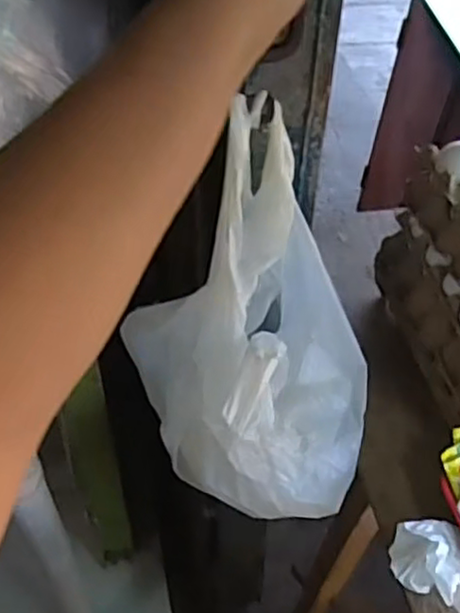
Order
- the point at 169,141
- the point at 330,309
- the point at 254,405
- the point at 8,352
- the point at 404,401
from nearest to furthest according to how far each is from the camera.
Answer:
the point at 8,352 < the point at 169,141 < the point at 254,405 < the point at 330,309 < the point at 404,401

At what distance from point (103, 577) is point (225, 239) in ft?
3.35

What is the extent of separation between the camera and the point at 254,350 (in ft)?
1.95

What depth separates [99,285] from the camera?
10.85 inches

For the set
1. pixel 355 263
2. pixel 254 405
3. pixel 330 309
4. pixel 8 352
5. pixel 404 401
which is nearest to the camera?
pixel 8 352

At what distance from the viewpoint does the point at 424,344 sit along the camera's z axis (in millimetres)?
764

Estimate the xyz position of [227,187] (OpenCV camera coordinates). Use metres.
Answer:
(-0.002, -0.097, 0.567)

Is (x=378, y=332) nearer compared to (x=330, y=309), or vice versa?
(x=330, y=309)

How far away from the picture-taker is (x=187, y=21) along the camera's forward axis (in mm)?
283

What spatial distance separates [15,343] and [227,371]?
380 mm

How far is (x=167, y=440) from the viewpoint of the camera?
728mm

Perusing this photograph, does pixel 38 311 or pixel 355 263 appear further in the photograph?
pixel 355 263

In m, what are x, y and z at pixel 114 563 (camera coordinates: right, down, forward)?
(-0.240, 0.535, 1.378)

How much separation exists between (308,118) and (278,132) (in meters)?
0.06

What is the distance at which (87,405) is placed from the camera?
1032 mm

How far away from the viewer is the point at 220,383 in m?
0.61

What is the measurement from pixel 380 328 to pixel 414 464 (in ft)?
0.65

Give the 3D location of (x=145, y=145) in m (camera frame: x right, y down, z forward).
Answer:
(-0.033, -0.064, 0.280)

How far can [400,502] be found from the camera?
666 mm

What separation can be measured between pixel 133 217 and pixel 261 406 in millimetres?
334

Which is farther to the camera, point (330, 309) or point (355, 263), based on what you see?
point (355, 263)

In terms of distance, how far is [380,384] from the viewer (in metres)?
0.79

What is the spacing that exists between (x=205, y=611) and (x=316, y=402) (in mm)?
903
